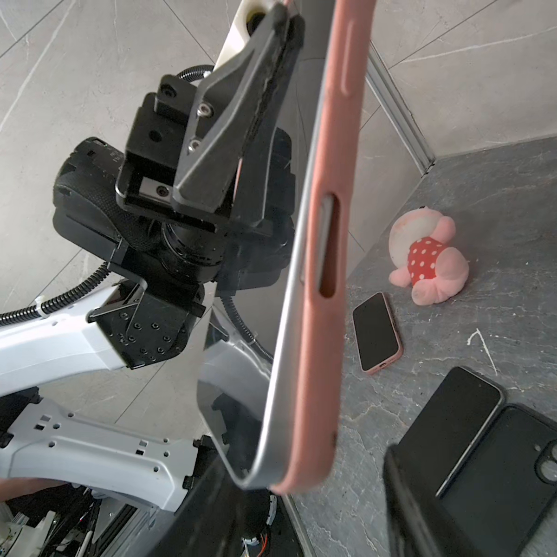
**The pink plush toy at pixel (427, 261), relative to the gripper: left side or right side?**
right

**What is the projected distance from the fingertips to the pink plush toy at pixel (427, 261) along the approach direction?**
365 mm

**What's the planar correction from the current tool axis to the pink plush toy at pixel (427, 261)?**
161 mm right and 97 mm down

